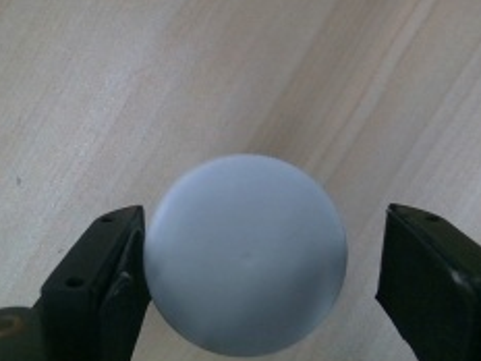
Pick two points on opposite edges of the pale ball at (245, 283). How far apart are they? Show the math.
Physical span ≈ 4.1 cm
Endpoints: (245, 154), (245, 355)
Span in pixels = 355 - 154 = 201 px
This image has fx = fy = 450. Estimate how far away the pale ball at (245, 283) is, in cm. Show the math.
Depth = focal length · physical span / span in pixels = 450 · 4.1 / 201 = 9.2 cm
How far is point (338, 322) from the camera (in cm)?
14.9
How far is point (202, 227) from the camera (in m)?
0.09
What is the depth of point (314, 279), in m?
0.09
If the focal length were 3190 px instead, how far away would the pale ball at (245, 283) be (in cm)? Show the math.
Depth = focal length · physical span / span in pixels = 3190 · 4.1 / 201 = 65.1 cm
